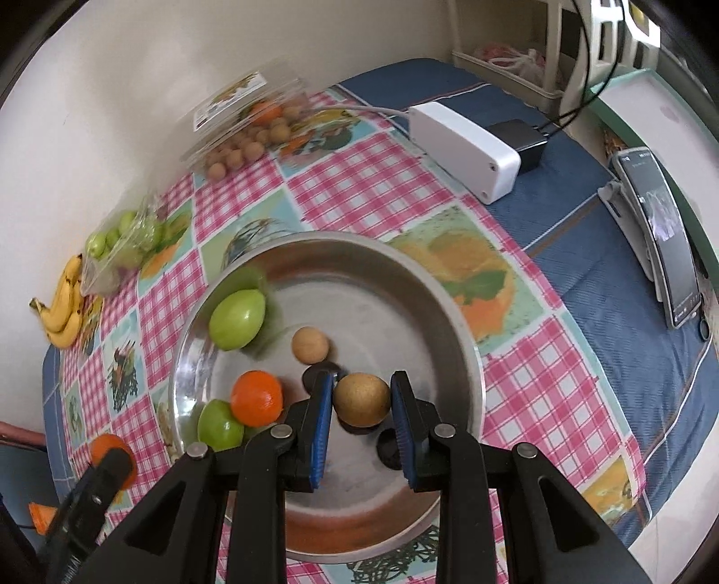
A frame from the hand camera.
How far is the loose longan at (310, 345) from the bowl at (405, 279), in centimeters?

7.6 centimeters

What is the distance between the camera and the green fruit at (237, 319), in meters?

0.193 meters

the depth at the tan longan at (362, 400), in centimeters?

10.8 centimeters

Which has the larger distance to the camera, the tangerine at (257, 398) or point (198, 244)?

point (198, 244)

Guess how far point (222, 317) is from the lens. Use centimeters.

19.4 centimeters

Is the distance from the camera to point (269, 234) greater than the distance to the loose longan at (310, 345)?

yes

